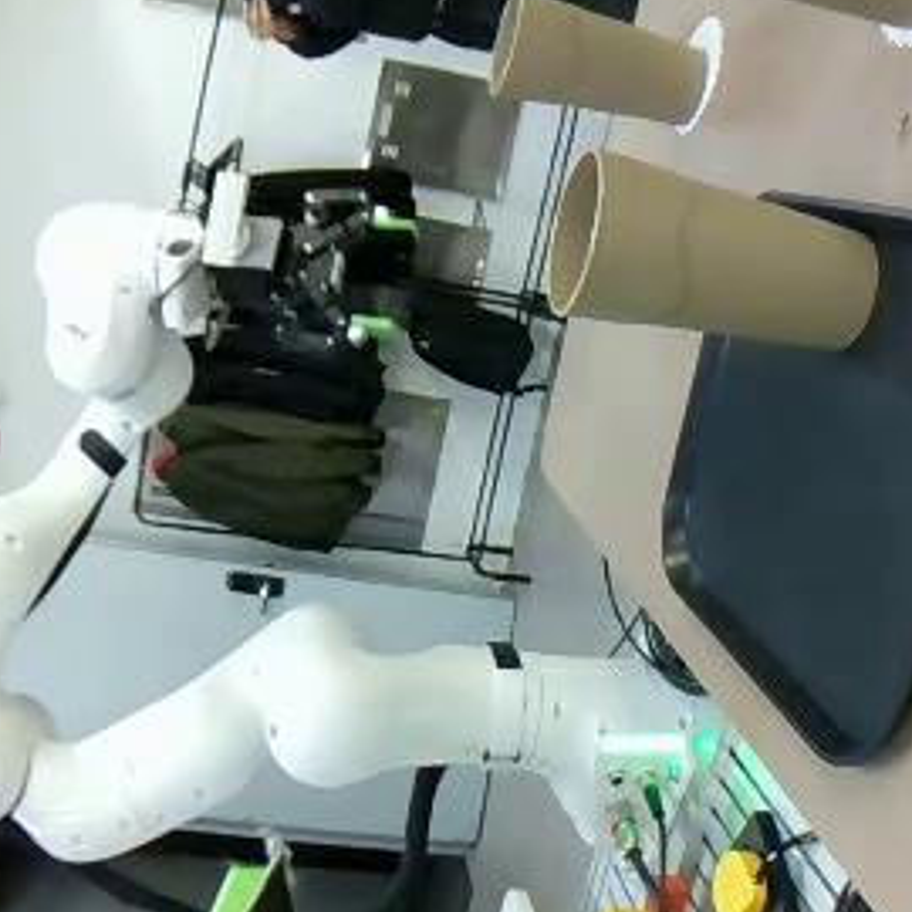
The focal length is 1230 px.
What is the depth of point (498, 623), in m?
4.58
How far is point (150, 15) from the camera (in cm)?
374.9
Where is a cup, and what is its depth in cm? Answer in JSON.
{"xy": [650, 244], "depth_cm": 56.6}
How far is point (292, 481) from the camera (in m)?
4.16
